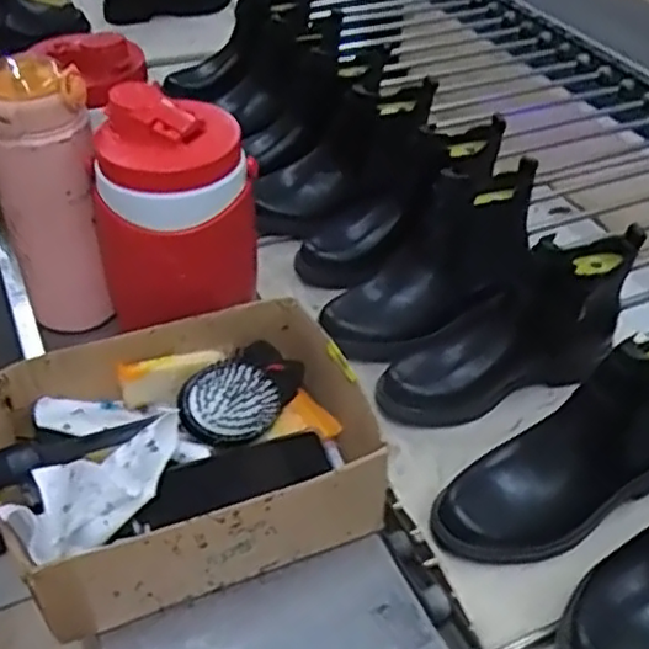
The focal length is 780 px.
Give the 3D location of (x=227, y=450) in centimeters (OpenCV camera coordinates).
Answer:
(-7.9, 10.2, 63.3)

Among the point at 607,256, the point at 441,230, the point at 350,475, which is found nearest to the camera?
the point at 350,475

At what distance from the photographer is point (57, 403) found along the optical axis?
2.129 ft

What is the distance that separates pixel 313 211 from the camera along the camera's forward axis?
97.9 cm

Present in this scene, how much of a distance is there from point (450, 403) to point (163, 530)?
33.3 cm

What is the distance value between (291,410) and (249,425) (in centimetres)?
4.4

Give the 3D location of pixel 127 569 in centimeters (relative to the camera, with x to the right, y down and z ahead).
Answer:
(-13.4, 16.7, 53.0)

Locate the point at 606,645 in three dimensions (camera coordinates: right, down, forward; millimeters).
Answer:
(205, 234, 575)

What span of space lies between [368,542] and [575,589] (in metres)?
0.165

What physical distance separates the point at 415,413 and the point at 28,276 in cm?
40.5

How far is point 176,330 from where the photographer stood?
2.200ft

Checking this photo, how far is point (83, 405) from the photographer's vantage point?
0.664 meters

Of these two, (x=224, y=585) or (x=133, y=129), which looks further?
(x=133, y=129)

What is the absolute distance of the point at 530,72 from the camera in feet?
4.465

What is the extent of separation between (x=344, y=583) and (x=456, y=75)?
3.082 feet

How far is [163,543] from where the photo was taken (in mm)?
526

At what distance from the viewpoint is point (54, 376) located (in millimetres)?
646

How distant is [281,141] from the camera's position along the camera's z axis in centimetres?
103.6

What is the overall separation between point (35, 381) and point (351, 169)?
0.488 metres

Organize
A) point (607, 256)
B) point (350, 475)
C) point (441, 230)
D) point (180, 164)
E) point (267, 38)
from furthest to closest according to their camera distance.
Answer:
point (267, 38) > point (441, 230) > point (607, 256) > point (180, 164) > point (350, 475)

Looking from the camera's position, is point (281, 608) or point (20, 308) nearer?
point (281, 608)

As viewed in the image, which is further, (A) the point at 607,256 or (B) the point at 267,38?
(B) the point at 267,38

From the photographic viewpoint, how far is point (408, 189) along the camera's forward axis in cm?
90.0
